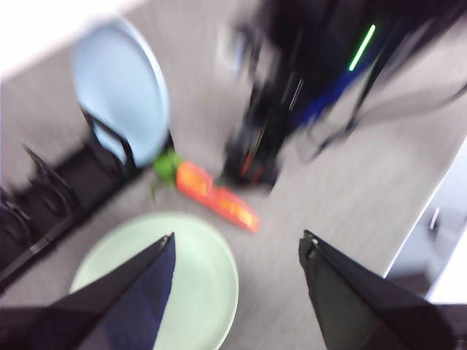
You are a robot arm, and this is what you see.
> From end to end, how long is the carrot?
Approximately 144 millimetres.
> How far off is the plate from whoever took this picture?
Approximately 425 millimetres.
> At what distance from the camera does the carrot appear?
Approximately 475 millimetres.
